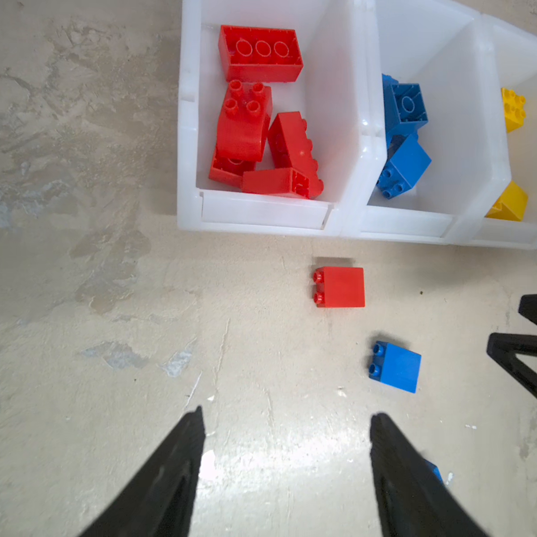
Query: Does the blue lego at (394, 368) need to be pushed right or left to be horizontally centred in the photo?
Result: Left.
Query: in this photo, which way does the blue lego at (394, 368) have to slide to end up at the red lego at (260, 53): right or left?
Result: Left.
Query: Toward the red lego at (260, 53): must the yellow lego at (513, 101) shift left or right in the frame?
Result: Left.
